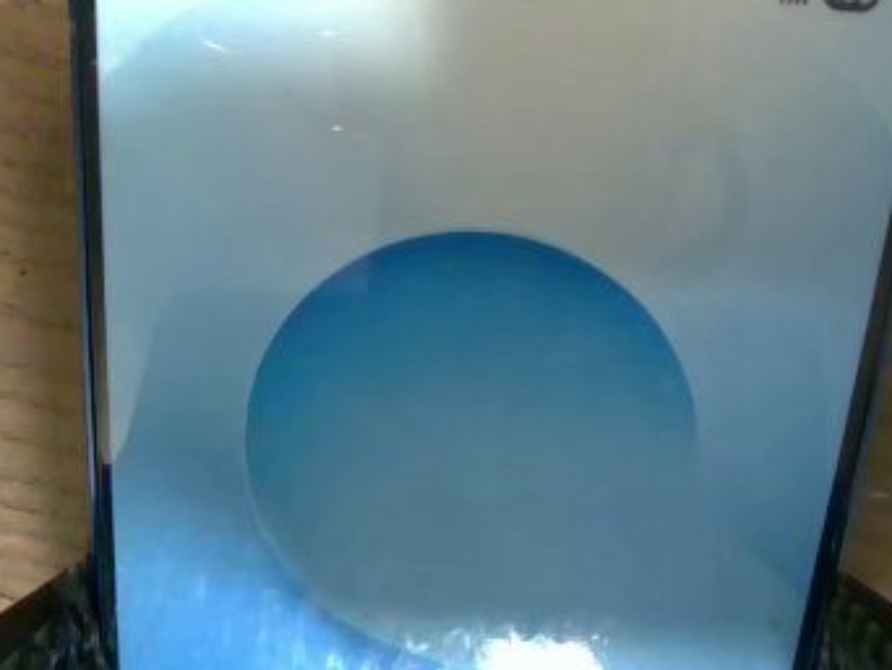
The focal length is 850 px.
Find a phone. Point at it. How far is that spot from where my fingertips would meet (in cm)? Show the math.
Where the fingertips would meet: pixel (449, 629), depth: about 9.5 cm
Phone: pixel (507, 136), depth: about 7.2 cm
Ahead = object depth - fingertip depth = 7.2 - 9.5 = -2.3 cm
Right of the fingertips: about 0.5 cm
Down from the fingertips: about -5.0 cm
Straight-line distance = sqrt(ahead^2 + right^2 + down^2) = sqrt((-2.3)^2 + 0.5^2 + (-5.0)^2) = 5.5 cm
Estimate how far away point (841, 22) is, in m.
0.07
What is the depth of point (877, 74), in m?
0.07
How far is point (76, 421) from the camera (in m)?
0.09
